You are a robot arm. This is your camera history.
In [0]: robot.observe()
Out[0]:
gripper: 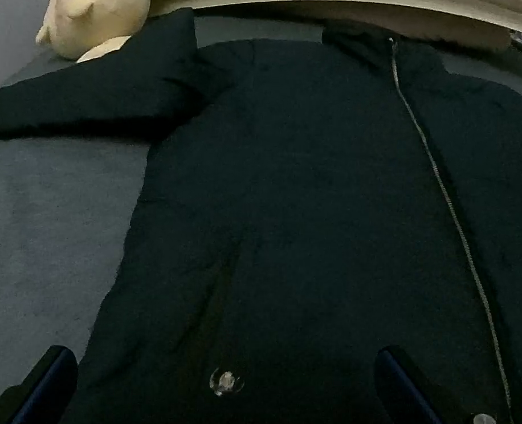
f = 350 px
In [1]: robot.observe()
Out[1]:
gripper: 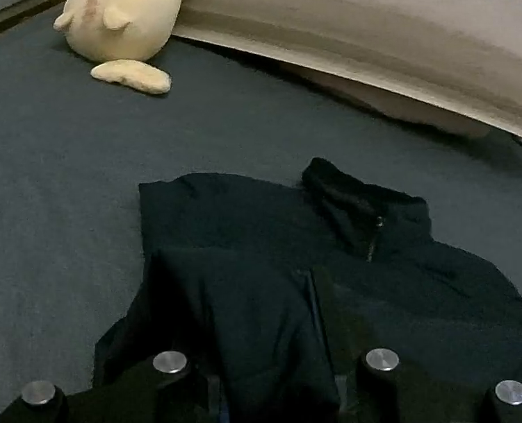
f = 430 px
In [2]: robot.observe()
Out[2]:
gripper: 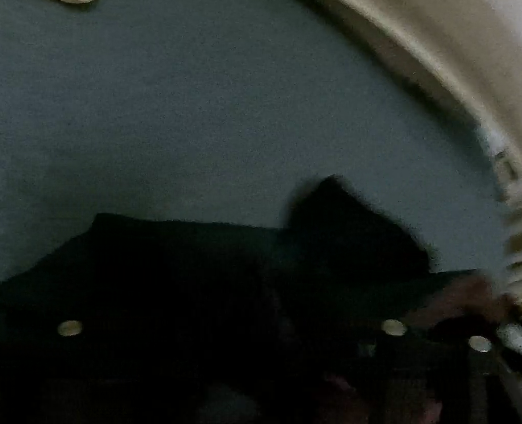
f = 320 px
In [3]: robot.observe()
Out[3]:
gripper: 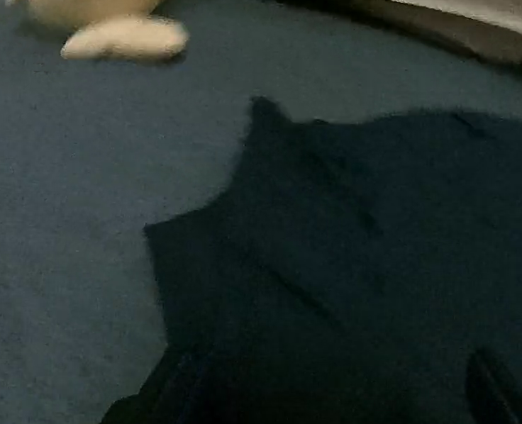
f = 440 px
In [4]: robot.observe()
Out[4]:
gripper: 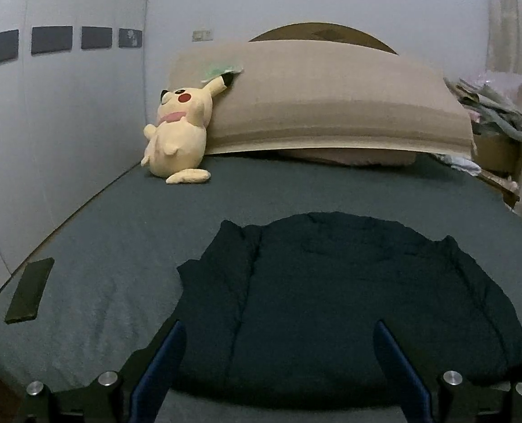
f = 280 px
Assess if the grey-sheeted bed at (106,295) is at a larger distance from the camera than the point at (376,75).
No.
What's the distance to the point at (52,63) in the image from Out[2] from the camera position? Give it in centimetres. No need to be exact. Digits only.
16
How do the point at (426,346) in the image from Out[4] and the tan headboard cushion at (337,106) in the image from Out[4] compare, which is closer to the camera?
point at (426,346) in the image from Out[4]
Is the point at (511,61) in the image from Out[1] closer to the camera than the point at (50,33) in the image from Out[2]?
No.
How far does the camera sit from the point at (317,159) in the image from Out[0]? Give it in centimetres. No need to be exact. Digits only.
26
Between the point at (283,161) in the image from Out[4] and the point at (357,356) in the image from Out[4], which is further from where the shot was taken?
point at (283,161) in the image from Out[4]
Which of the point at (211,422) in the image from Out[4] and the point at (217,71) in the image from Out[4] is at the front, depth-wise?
point at (211,422) in the image from Out[4]
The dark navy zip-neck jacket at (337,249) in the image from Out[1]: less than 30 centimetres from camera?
No.
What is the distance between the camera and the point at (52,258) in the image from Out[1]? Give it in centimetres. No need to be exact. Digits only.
34
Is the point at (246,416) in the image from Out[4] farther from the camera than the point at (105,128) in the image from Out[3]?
No.
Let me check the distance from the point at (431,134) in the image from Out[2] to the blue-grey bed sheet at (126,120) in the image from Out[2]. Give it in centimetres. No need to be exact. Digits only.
54
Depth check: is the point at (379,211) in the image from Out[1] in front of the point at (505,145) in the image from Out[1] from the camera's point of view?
Yes.
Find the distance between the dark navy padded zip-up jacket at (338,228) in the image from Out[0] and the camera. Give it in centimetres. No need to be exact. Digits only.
22
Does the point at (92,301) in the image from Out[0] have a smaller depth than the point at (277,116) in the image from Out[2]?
Yes.
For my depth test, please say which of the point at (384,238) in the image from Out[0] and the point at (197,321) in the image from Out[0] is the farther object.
point at (384,238) in the image from Out[0]
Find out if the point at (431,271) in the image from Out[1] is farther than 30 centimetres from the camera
Yes.
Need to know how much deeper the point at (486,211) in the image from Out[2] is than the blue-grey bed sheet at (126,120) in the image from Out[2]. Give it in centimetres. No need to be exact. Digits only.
48
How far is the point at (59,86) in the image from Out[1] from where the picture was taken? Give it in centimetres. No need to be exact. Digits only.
53
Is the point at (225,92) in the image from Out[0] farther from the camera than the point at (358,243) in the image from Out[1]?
No.
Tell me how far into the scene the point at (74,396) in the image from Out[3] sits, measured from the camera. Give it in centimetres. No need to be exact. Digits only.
17
